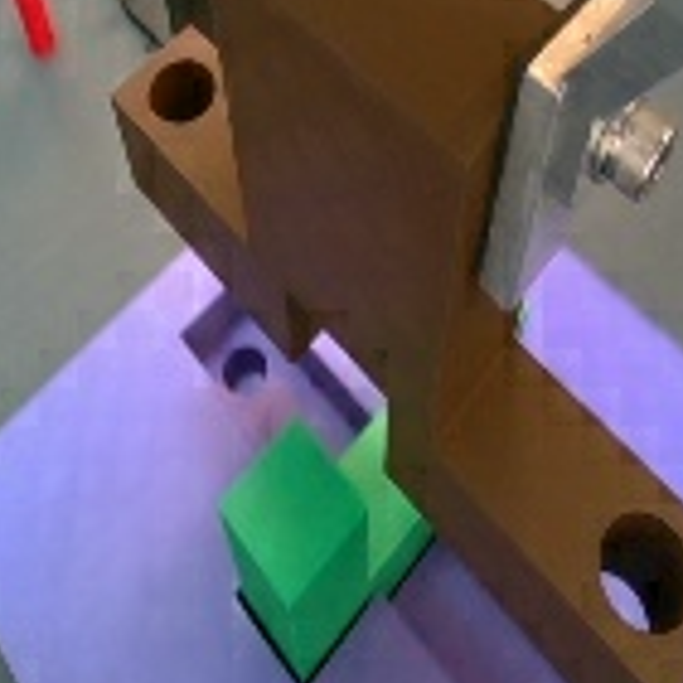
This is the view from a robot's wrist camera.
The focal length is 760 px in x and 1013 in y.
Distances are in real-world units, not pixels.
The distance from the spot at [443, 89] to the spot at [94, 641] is 0.192 m.
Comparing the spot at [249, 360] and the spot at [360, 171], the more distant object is the spot at [249, 360].
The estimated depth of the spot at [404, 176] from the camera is 0.131 m.
